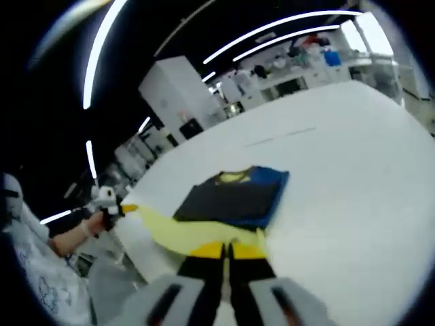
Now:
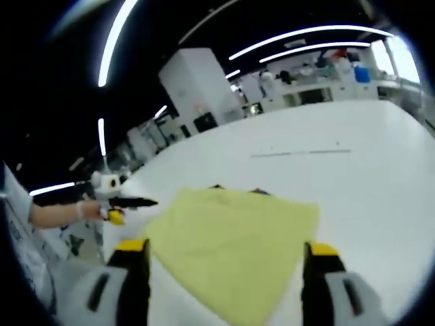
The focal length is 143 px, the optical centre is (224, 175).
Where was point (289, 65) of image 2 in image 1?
[262, 59]
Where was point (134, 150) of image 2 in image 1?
[124, 168]
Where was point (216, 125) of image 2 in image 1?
[202, 129]
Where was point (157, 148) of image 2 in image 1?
[146, 162]
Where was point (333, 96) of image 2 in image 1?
[308, 84]
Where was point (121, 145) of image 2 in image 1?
[110, 165]
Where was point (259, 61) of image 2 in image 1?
[233, 60]
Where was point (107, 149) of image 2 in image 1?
[97, 171]
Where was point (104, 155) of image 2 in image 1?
[95, 177]
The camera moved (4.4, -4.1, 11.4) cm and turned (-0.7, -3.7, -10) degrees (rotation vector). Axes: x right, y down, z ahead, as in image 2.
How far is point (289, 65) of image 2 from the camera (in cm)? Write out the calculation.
In image 1: (262, 59)
Lens distortion: too large to triangulate
Depth by eye ≈ 425.9 cm
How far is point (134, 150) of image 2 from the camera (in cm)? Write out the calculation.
In image 1: (124, 168)
Lens distortion: too large to triangulate
Depth by eye ≈ 504.9 cm
